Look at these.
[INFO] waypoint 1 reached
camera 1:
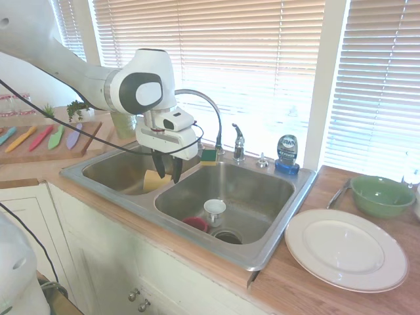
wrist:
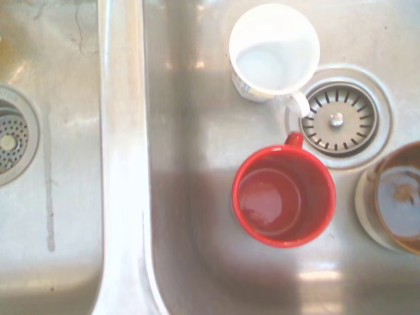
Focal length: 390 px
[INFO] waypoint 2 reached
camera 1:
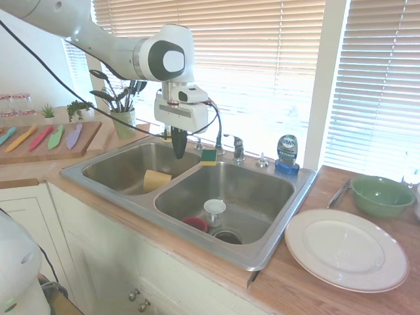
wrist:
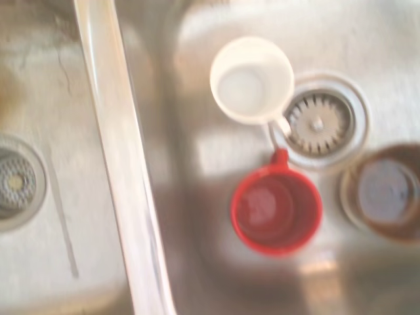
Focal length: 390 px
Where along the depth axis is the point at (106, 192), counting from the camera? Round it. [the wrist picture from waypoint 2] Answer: Roughly 49 cm.
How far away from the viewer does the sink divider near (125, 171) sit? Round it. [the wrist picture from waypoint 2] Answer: I'd say 28 cm.
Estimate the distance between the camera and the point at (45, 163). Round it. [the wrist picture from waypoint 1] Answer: Its depth is about 45 cm.
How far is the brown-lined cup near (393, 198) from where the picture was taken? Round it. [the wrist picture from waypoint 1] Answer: Around 44 cm.
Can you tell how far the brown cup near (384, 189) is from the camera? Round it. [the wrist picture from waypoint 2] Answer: Roughly 48 cm.
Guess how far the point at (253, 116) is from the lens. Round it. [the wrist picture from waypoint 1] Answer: About 46 cm.
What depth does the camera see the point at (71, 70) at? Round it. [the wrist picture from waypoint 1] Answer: 46 cm.
